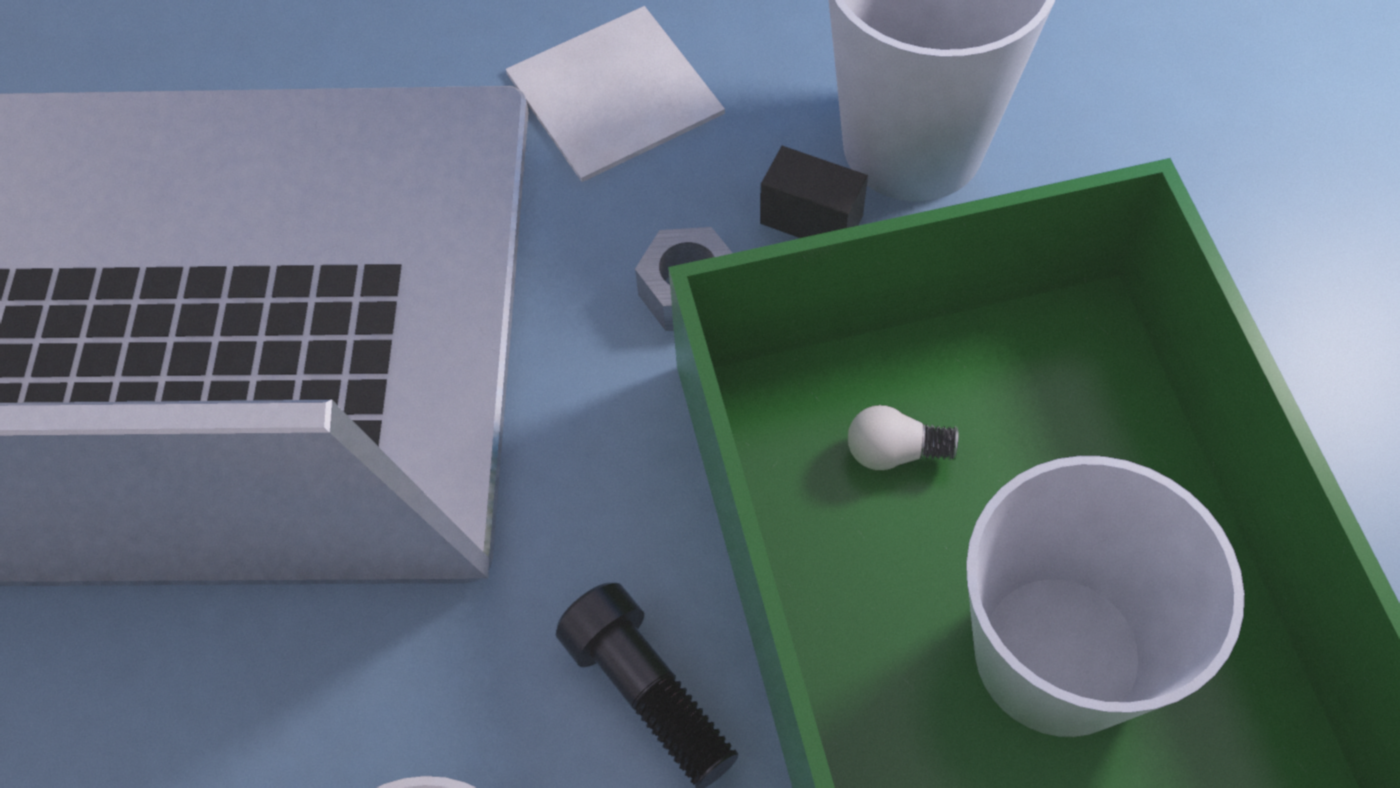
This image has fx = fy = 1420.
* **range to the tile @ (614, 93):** 0.668 meters
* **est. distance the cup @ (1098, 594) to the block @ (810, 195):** 0.201 meters
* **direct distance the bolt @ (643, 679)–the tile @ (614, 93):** 0.291 meters
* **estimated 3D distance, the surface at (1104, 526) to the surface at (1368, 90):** 0.293 meters
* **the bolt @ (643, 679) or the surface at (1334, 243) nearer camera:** The bolt @ (643, 679)
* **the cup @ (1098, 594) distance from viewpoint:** 0.538 meters
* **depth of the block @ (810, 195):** 0.603 meters
